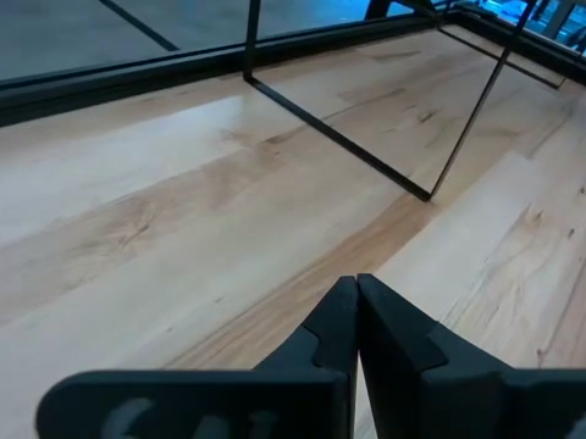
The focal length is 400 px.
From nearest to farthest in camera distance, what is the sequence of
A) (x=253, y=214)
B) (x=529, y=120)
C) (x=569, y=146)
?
1. (x=253, y=214)
2. (x=569, y=146)
3. (x=529, y=120)

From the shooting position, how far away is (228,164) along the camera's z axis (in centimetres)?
27.6

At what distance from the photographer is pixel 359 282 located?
0.10 metres

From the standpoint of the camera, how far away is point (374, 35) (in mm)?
510

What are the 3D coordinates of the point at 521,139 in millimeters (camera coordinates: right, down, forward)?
(236, -83, 392)

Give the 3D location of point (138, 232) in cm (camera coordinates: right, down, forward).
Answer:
(-8.4, 0.7, 22.0)

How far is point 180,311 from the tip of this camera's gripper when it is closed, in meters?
0.11

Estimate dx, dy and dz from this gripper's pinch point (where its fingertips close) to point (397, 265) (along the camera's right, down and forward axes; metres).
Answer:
(0.047, 0.008, 0.129)

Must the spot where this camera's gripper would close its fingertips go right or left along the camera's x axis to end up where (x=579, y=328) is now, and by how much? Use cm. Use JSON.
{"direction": "right", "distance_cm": 15.7}

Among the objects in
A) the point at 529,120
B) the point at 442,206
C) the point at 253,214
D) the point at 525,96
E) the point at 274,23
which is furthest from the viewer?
the point at 274,23

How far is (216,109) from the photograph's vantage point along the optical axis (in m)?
0.32

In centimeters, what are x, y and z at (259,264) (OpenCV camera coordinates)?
(-1.8, 2.5, 21.9)

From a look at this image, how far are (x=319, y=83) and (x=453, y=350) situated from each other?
365 millimetres

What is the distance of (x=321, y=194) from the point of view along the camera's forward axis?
27.1 centimetres

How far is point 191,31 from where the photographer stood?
2.47 meters

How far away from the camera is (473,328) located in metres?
0.21

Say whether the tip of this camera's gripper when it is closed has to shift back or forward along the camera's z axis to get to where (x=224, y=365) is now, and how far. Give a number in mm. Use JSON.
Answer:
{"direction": "forward", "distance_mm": 68}

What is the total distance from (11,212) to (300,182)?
16.6 cm

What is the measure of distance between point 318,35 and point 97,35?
2198 mm

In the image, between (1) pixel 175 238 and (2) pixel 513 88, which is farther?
(2) pixel 513 88

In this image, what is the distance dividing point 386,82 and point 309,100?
115mm

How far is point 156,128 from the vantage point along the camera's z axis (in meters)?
0.29

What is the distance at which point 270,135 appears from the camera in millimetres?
309

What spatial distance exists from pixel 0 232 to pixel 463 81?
482 millimetres

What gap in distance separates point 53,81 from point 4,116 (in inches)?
1.56
